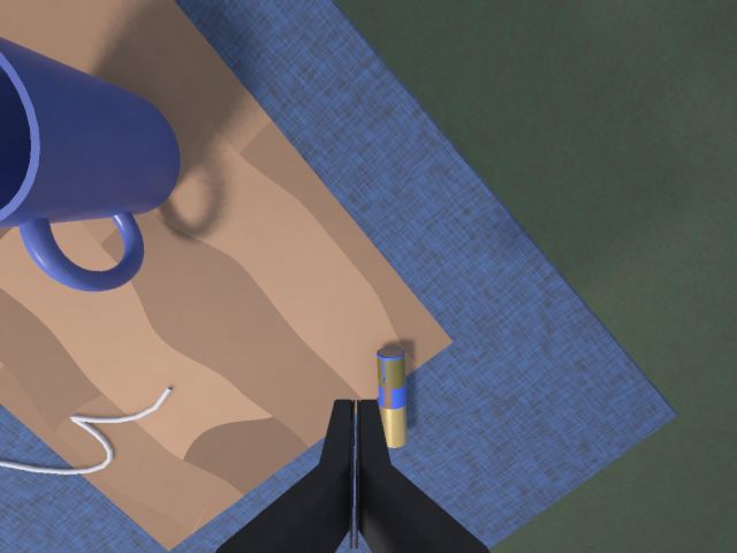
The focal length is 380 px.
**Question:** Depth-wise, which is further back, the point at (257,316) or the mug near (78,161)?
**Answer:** the point at (257,316)

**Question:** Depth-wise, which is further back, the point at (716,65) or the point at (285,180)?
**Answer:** the point at (716,65)

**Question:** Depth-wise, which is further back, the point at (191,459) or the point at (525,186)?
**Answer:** the point at (525,186)

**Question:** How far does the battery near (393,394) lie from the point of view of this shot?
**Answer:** approximately 241 millimeters

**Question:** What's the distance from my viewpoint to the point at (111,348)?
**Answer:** approximately 254 millimeters

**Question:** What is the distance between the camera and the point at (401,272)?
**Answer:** approximately 243 millimeters

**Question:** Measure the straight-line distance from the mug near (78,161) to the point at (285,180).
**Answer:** approximately 104 millimeters

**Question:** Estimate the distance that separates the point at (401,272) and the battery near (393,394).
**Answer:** approximately 79 millimeters

